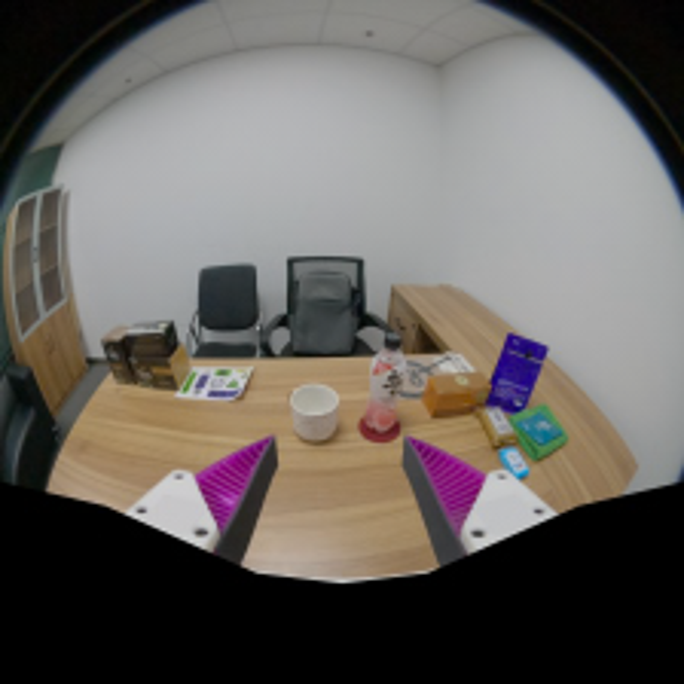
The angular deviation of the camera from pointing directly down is 61°.
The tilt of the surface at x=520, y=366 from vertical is 10°.
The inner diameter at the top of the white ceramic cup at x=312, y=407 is 3 in.
